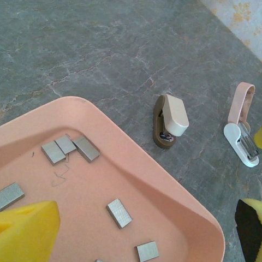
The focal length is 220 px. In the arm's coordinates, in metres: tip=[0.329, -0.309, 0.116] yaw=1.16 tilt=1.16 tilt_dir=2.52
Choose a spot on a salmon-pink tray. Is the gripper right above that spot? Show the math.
Salmon-pink tray: pixel (152, 164)
Where the gripper would land: (94, 248)
Error right in the picture ≈ 0.032 m
Error up in the picture ≈ 0.060 m
Picture right, in the arm's axes = (cos(yaw), sin(yaw)) = (cos(1.16), sin(1.16)) = (0.399, 0.917)
Picture up, in the arm's axes = (-sin(yaw), cos(yaw)) = (-0.917, 0.399)
Move = error right · picture right + error up · picture up = 0.032 · (0.399, 0.917) + 0.060 · (-0.917, 0.399) = (-0.042, 0.053) m
Goal = tip + move = (0.329, -0.309) + (-0.042, 0.053) = (0.287, -0.256) m
Distance to move = √((-0.042)² + 0.053²) = 0.068 m
Lined up (within 0.02 m)? 0.068 ≥ 0.02, so no
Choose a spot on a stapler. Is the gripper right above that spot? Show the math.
Stapler: pixel (241, 134)
Where the gripper would land: (94, 248)
Error right in the picture ≈ 0.177 m
Error up in the picture ≈ 0.146 m
Picture right, in the arm's axes = (cos(yaw), sin(yaw)) = (cos(1.16), sin(1.16)) = (0.399, 0.917)
Picture up, in the arm's axes = (-sin(yaw), cos(yaw)) = (-0.917, 0.399)
Move = error right · picture right + error up · picture up = 0.177 · (0.399, 0.917) + 0.146 · (-0.917, 0.399) = (-0.063, 0.221) m
Goal = tip + move = (0.329, -0.309) + (-0.063, 0.221) = (0.266, -0.088) m
Distance to move = √((-0.063)² + 0.221²) = 0.230 m
Lined up (within 0.02 m)? 0.230 ≥ 0.02, so no
